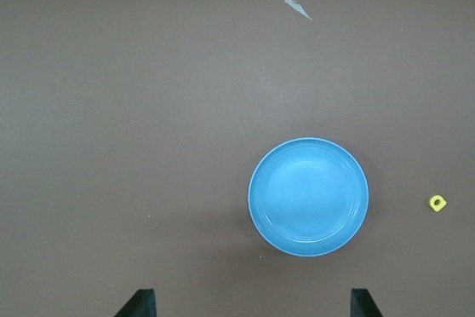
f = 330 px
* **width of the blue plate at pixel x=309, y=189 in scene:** 19.7 centimeters
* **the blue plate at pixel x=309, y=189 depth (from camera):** 55.6 centimeters
